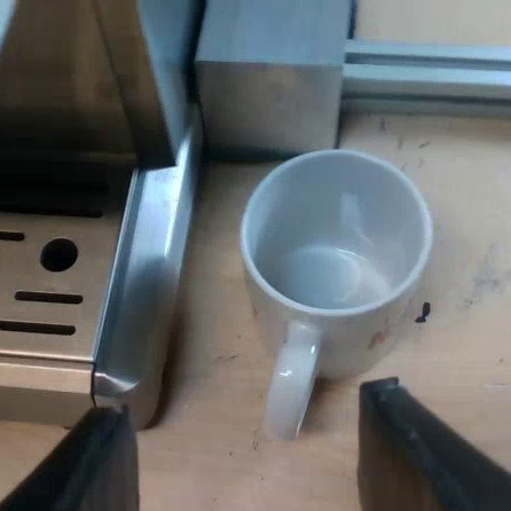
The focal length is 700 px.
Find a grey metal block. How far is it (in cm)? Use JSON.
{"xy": [269, 86], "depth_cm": 36.7}
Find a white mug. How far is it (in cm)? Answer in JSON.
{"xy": [337, 258], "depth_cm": 38.1}
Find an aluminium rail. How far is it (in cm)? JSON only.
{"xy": [464, 73], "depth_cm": 39.9}
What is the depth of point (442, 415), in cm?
35.5
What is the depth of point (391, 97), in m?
0.418
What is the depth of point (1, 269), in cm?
34.6
